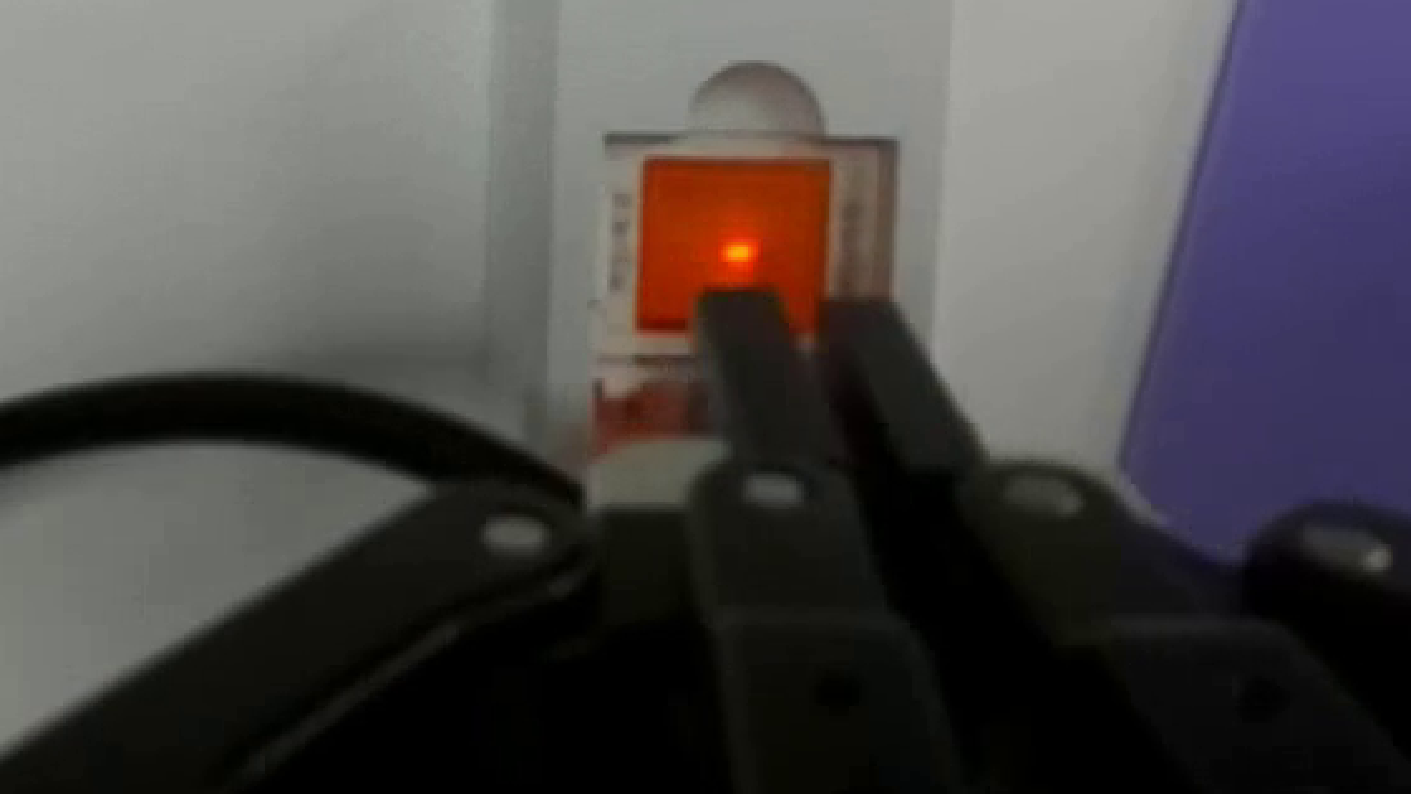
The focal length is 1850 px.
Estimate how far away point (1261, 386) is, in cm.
25.2
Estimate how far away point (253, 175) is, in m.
0.238
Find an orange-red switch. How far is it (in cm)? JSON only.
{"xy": [729, 235], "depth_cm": 21.4}
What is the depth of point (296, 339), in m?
0.241
